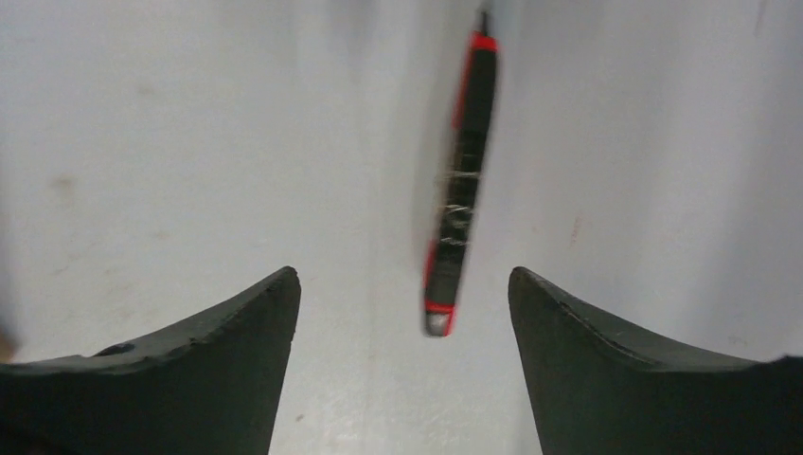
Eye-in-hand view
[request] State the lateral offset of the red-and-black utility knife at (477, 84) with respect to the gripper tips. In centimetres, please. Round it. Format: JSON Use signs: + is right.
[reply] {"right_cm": 3}
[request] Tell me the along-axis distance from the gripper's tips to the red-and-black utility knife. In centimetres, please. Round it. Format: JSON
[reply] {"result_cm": 9}
